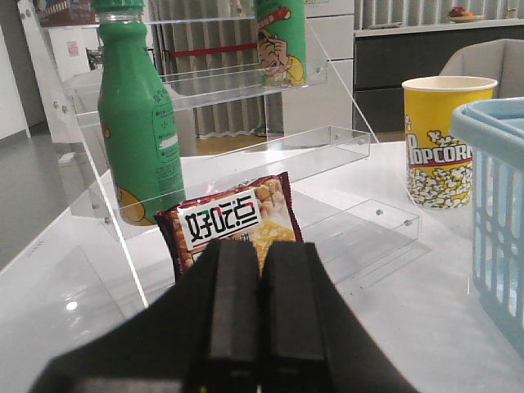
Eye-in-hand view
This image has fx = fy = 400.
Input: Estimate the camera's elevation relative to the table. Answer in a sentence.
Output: The lens's height over the table is 26.5 cm.
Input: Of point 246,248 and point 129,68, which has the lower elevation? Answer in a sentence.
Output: The one that's lower is point 246,248.
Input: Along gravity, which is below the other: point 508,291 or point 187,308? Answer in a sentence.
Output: Of point 508,291 and point 187,308, point 508,291 is lower.
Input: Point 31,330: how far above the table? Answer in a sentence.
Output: Relative to the table, the height of point 31,330 is 0.0 cm.
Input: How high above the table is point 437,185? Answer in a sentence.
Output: Measured up from the table, point 437,185 is at 3.9 cm.
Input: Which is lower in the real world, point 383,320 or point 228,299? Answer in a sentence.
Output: Of point 383,320 and point 228,299, point 383,320 is lower.
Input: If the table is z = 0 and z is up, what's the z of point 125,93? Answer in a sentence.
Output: Point 125,93 is 22.4 cm above the table.
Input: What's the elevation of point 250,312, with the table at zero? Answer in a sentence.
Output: Point 250,312 is 21.0 cm above the table.
